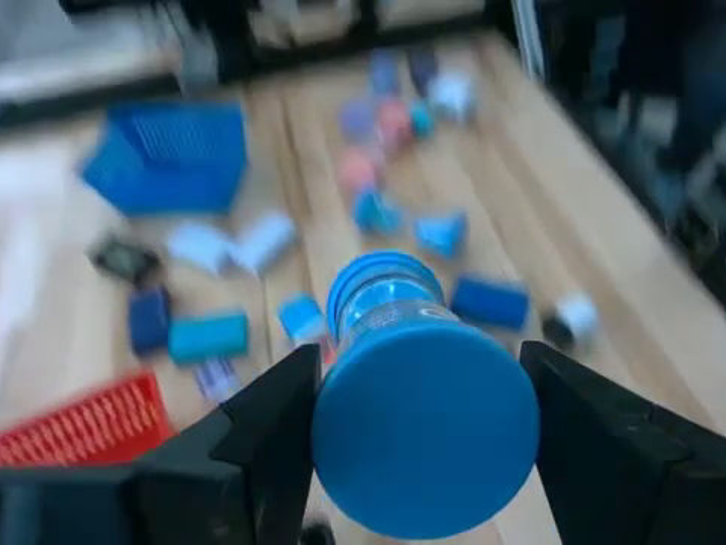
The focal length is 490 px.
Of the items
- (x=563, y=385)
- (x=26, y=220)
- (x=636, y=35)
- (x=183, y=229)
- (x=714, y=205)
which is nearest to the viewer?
(x=563, y=385)

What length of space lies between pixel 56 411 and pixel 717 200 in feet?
1.720

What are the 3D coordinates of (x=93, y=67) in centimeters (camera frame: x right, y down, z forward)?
(-39.8, -30.2, 73.1)

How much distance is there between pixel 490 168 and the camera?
52.1cm

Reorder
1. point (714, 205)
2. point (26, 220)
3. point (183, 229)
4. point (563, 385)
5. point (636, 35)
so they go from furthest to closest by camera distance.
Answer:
point (636, 35) > point (26, 220) > point (183, 229) > point (714, 205) > point (563, 385)

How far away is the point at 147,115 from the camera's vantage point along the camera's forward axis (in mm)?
551

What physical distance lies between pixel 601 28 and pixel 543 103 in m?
0.225

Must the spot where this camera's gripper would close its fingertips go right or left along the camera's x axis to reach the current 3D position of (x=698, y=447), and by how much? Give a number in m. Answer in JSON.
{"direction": "right", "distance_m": 0.029}

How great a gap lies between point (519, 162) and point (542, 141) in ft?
0.150

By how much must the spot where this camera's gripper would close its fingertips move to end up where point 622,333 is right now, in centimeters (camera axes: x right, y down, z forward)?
(19.4, 2.9, 27.5)

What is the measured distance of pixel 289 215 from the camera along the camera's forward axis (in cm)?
50.9

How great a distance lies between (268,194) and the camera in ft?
1.746

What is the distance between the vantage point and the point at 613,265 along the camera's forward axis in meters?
0.426

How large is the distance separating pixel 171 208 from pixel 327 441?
19.05 inches

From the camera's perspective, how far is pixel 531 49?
0.623 m

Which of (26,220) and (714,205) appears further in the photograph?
(26,220)

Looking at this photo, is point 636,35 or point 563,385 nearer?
point 563,385

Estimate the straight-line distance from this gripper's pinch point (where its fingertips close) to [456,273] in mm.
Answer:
339

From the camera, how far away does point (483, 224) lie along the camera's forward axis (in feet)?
1.551

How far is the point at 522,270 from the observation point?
0.434m

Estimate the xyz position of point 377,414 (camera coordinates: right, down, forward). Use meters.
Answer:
(0.003, 0.025, 0.088)

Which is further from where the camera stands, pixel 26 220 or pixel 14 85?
pixel 14 85

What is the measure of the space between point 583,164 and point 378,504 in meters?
0.505

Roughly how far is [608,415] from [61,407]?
36.5 cm

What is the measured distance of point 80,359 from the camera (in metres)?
0.426

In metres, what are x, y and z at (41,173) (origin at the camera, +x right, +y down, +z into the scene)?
(-0.387, -0.120, 0.599)

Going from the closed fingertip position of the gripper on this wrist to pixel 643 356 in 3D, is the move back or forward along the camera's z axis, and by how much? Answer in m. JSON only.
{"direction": "forward", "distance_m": 0.261}
